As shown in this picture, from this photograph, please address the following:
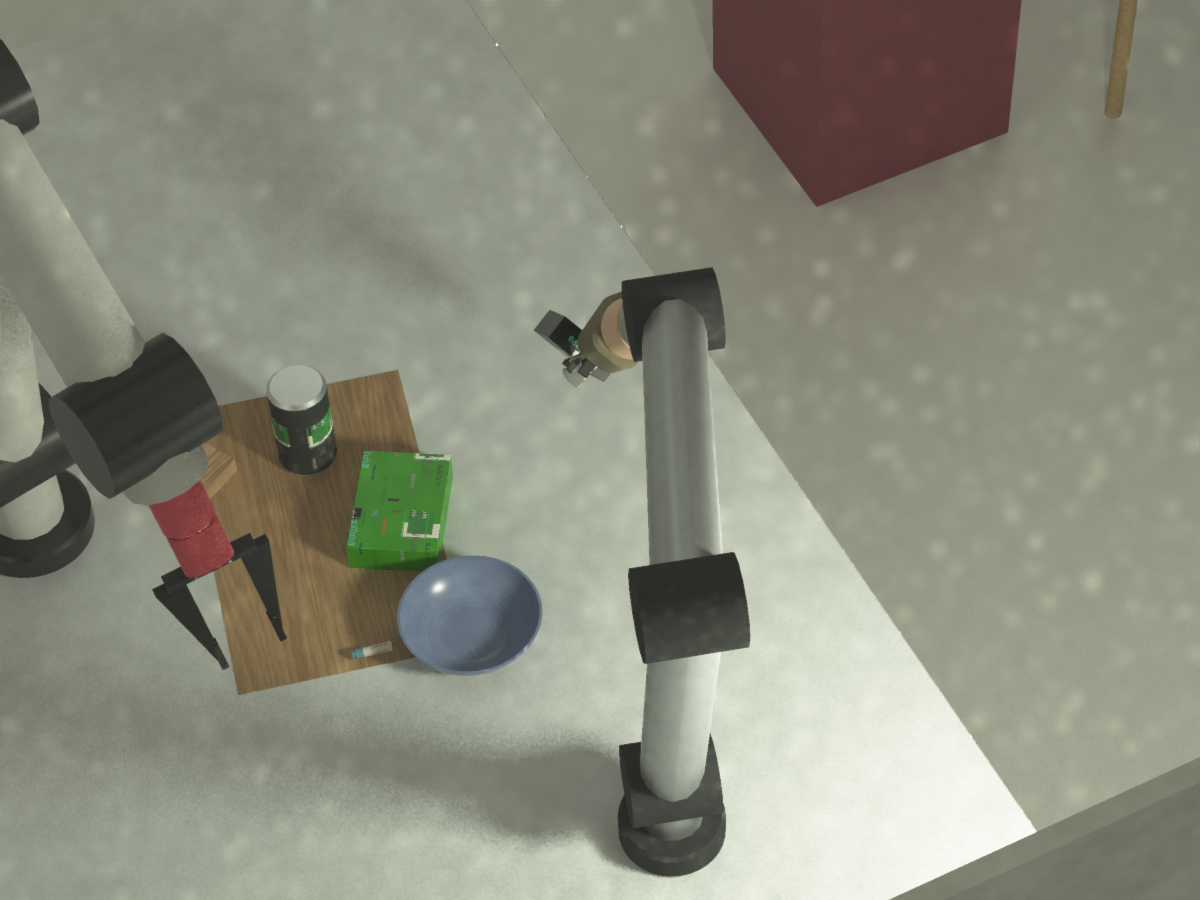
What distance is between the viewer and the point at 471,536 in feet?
10.915

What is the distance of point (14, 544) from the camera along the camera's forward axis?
129.80 inches

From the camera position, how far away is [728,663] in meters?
3.209

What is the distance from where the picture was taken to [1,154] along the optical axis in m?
2.671

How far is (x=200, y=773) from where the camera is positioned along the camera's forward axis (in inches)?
123.80

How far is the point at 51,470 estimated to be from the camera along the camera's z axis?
3226mm

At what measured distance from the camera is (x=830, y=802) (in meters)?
3.097

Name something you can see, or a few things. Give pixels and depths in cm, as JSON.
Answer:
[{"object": "box", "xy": [399, 511], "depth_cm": 330.4}, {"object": "can", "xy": [301, 419], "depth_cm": 330.6}]

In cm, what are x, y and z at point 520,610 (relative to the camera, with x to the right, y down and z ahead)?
(-8.5, 17.2, 324.4)

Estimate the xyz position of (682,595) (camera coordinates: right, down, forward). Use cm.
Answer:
(6.9, 12.2, 253.6)

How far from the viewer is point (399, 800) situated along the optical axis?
3116 mm

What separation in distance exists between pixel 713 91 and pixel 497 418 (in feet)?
5.375

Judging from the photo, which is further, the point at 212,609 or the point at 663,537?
the point at 212,609

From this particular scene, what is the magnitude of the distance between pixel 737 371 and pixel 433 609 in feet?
4.591

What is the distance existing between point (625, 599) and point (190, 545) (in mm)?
660

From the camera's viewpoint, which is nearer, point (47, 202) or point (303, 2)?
point (47, 202)

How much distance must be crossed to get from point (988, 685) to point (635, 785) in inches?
52.54

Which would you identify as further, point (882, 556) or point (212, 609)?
point (882, 556)
